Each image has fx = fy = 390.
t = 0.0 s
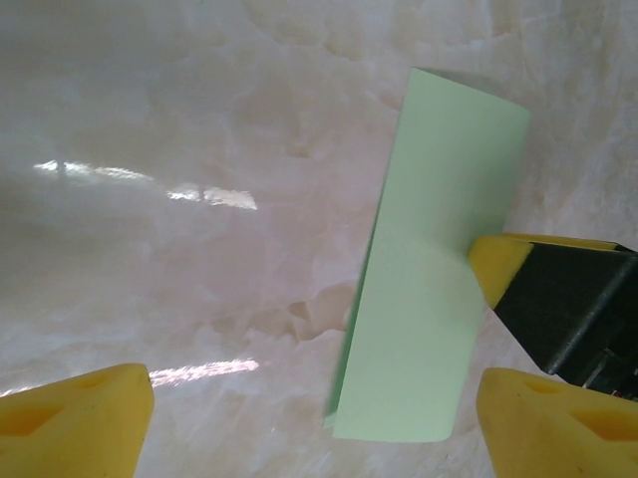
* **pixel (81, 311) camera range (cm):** 12.5
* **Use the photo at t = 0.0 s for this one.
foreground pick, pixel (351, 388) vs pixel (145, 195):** pixel (145, 195)
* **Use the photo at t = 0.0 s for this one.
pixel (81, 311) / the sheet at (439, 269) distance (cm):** 19.0
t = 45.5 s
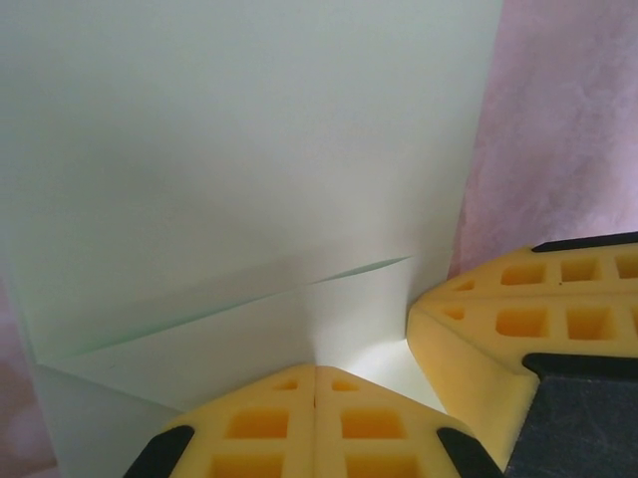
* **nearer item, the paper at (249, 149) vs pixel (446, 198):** paper at (249, 149)
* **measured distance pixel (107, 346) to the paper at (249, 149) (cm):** 4.0
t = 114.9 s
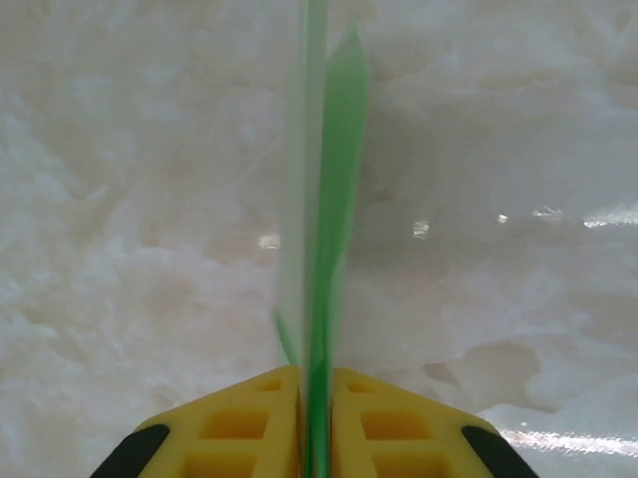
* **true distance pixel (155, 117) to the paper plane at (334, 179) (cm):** 9.0
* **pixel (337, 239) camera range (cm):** 15.6
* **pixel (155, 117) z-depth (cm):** 17.7
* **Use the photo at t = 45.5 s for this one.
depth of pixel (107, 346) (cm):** 6.4
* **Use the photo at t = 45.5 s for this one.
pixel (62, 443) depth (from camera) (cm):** 6.5
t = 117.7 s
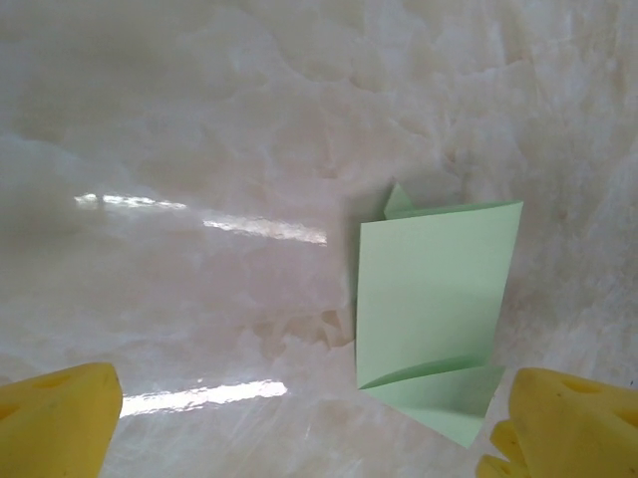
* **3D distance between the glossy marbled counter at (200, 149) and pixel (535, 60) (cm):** 23.4
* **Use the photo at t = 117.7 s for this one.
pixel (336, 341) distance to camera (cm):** 20.0
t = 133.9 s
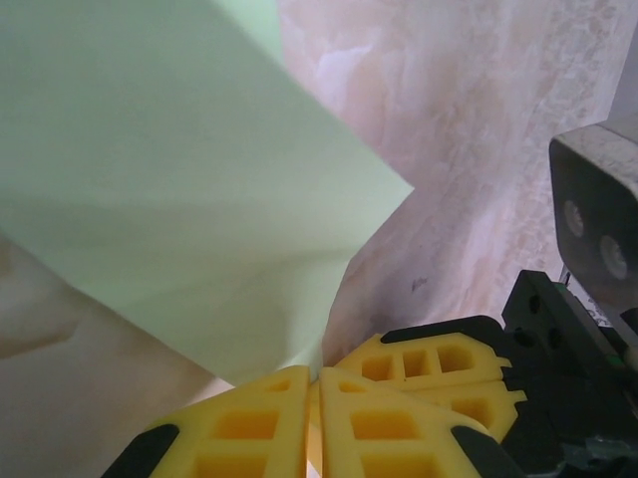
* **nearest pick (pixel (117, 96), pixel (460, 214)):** pixel (117, 96)
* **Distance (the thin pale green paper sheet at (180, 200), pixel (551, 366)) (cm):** 10.3
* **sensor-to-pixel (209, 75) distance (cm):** 7.1
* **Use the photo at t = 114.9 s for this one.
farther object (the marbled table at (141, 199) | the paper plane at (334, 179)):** marbled table
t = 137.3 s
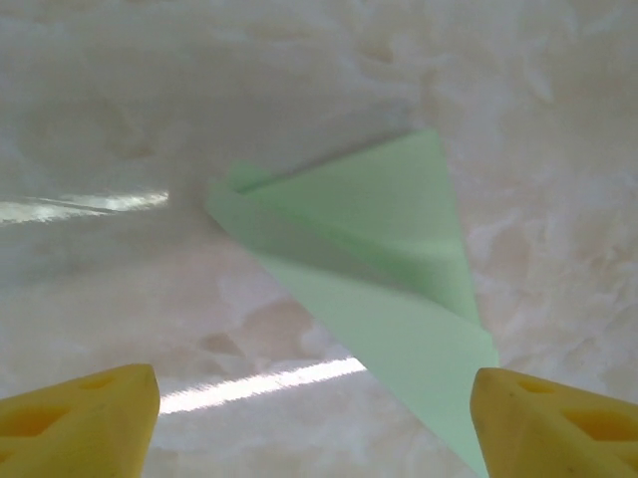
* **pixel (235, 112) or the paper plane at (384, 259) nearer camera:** pixel (235, 112)
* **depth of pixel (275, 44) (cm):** 12.5
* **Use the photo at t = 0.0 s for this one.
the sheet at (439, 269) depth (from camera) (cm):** 24.0
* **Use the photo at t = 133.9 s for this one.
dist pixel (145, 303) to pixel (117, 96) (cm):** 3.7
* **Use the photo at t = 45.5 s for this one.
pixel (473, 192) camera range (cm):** 10.4
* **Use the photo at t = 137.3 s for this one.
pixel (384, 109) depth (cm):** 13.8
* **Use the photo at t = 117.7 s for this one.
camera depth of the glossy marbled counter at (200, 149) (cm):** 14.7
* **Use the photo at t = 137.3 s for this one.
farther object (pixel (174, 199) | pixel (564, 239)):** pixel (564, 239)
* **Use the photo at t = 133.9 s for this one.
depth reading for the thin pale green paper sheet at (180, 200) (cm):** 7.2
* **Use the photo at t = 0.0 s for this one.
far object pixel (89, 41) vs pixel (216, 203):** pixel (216, 203)
